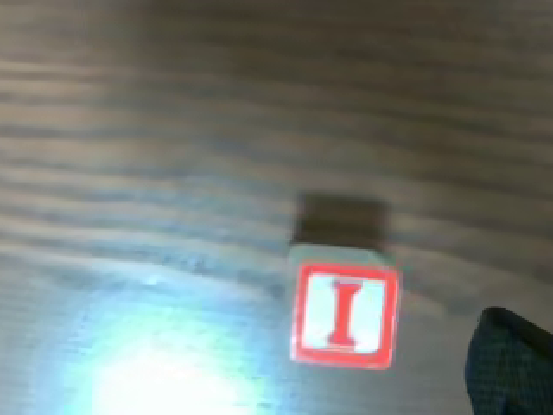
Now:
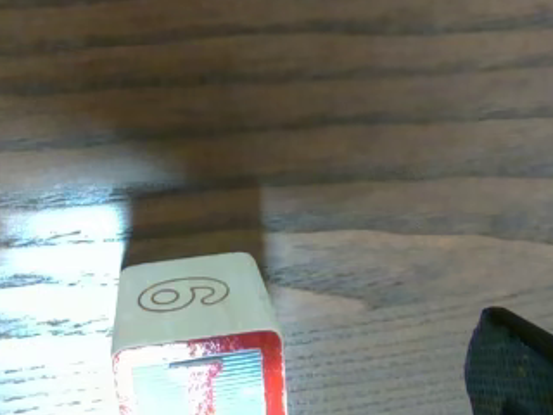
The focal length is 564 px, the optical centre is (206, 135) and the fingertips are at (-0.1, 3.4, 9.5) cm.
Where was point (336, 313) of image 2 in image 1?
[425, 311]
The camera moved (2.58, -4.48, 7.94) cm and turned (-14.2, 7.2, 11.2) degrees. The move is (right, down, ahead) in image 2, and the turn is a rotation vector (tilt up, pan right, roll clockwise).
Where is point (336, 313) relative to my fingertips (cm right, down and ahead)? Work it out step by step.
In image 1: (425, 311)
Lens distortion: small
With the camera's turn undone = (425, 311) rotated by (14.2, -7.2, -11.2) degrees = (355, 127)
Parallax in y = 127 - 313 = -186 px
Pixels from centre = 127 - 135 = -8 px
Depth = (focal length * move down - pixels from centre * move ahead) / parallax = (564 * (-4.48) - (-8) * 7.94) / (-186) = (-2526.72 - (-63.52)) / (-186) = -2463.2 / (-186) = 13.2 cm
Right of the camera = (x - centre x) * depth / focal length = (336 - 206) * 13.2 / 564 = 3.0 cm
Down from the camera = (y - centre y) * depth / focal length = (313 - 135) * 13.2 / 564 = 4.2 cm
Offset = (right, down, depth) - fingertips = (3.0, 4.2, 13.2) - (-0.1, 3.4, 9.5) = (3.1, 0.8, 3.7) cm
Between the fingers? no
